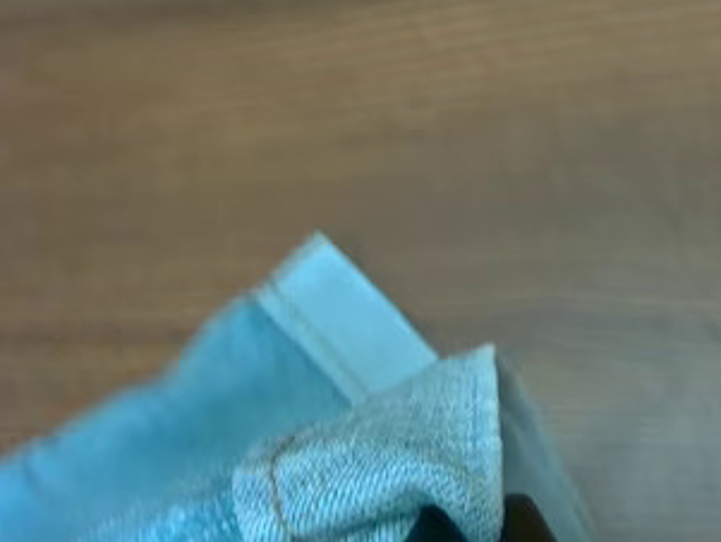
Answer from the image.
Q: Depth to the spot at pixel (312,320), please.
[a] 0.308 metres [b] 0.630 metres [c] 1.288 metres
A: [a]
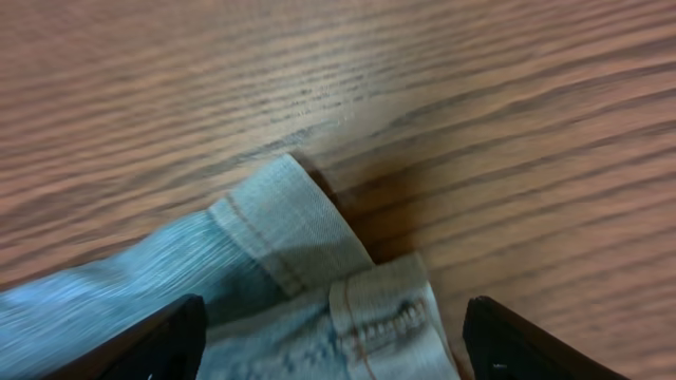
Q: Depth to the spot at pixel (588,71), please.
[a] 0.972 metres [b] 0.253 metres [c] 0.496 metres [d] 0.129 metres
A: [d]
